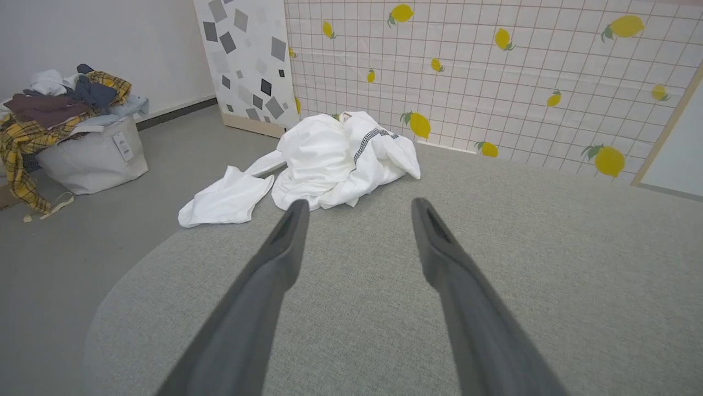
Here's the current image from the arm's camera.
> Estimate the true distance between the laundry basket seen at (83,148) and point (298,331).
The actual distance between the laundry basket seen at (83,148) and point (298,331) is close to 127.0 cm.
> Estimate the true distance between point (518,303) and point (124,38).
The actual distance between point (518,303) and point (124,38) is close to 193.9 cm.
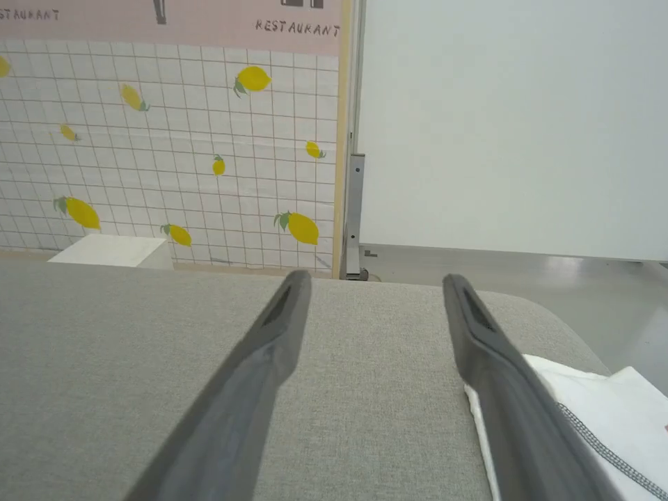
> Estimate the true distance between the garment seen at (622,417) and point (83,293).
The actual distance between the garment seen at (622,417) and point (83,293) is close to 54.6 cm.
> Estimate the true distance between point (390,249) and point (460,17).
The actual distance between point (390,249) and point (460,17) is close to 73.1 cm.
